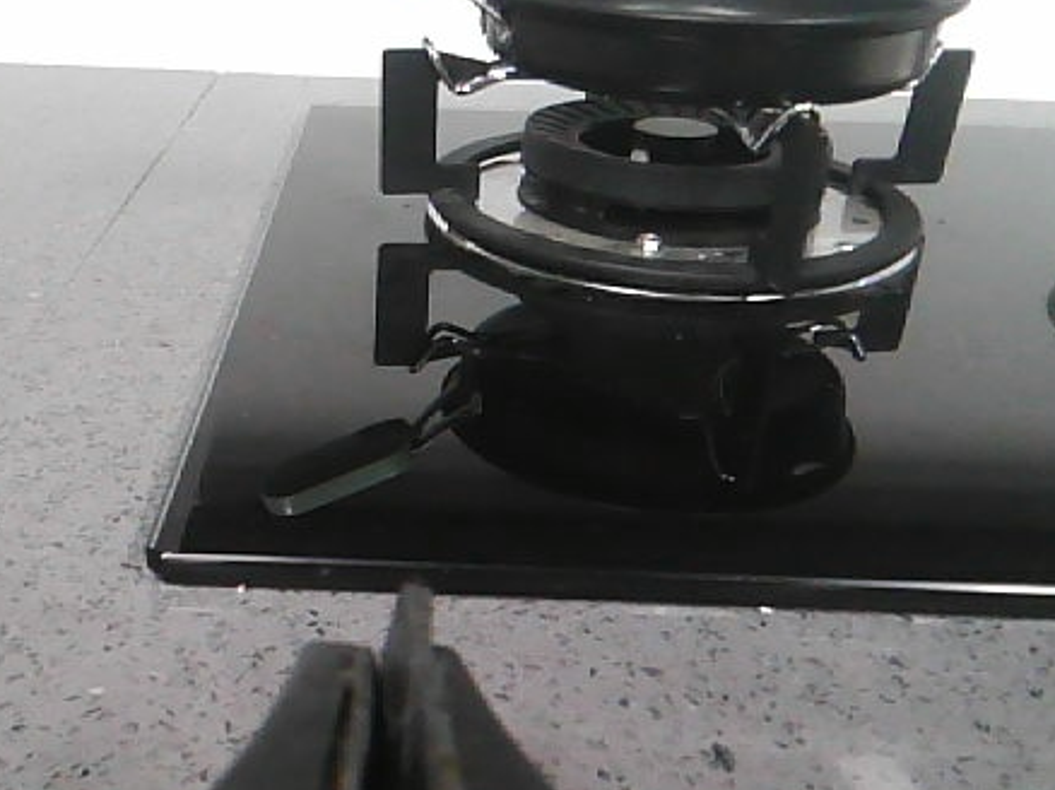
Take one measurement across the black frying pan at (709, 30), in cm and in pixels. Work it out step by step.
Physical size ~ 13.5 cm
Edge pixels: (490, 27), (938, 27)
Size in pixels = 938 - 490 = 448 px
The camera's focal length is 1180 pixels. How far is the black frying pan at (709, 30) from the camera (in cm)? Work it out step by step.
Distance = focal length * physical size / size in pixels = 1180 * 13.5 / 448 = 35.6 cm
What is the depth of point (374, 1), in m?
0.676
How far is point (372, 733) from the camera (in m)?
0.114
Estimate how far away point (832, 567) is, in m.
0.252
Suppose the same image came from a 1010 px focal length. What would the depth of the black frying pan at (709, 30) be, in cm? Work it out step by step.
Distance = focal length * physical size / size in pixels = 1010 * 13.5 / 448 = 30.4 cm
